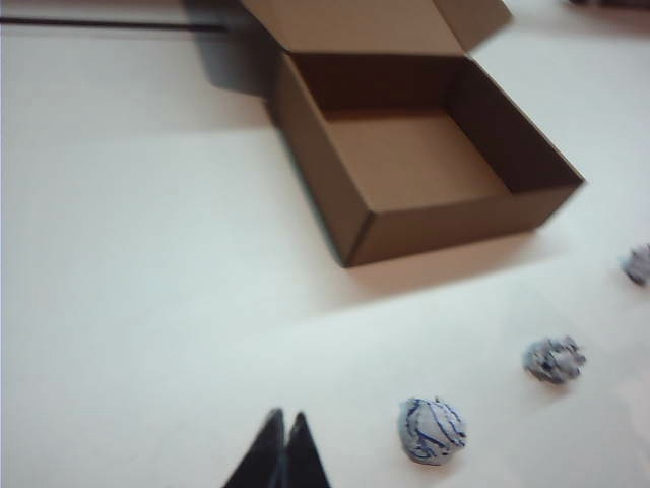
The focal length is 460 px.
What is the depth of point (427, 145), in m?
0.463
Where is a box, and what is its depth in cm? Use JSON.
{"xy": [418, 157], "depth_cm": 44.9}
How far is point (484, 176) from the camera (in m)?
0.454
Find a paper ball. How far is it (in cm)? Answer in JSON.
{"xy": [432, 426], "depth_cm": 25.5}
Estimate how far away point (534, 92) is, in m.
0.593
